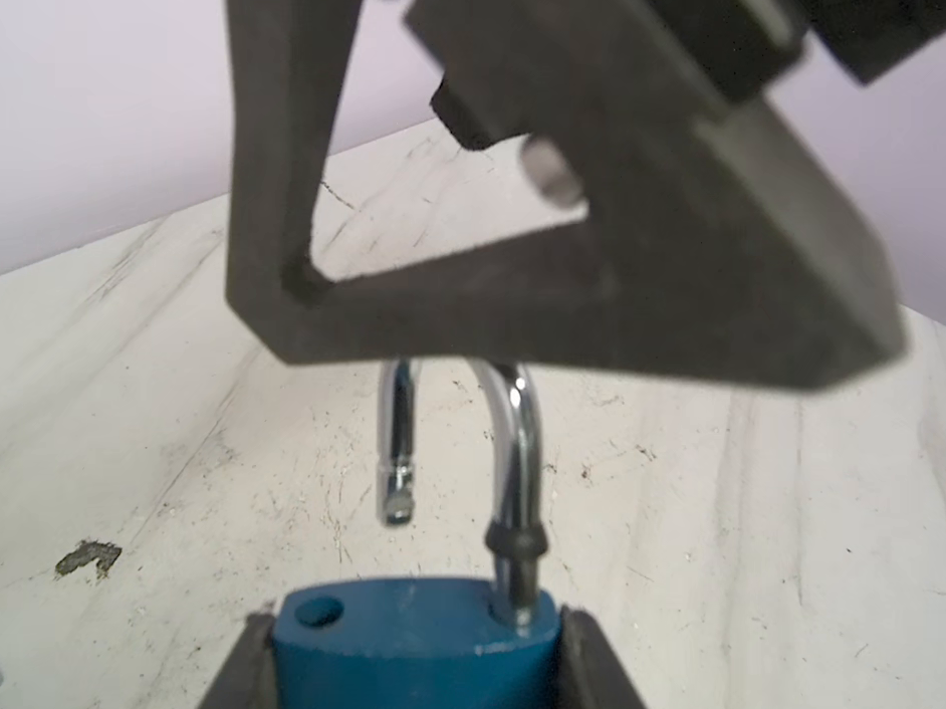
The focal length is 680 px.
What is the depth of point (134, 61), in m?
0.55
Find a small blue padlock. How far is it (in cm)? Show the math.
Position in the image: (411, 663)
Edges: (276, 621), (558, 621)
Apparent span = 558 - 276 = 282 px
True span ~ 3.7 cm
Depth = focal length * true span / apparent span = 680 * 3.7 / 282 = 8.9 cm
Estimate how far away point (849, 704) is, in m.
0.32
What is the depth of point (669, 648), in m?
0.34
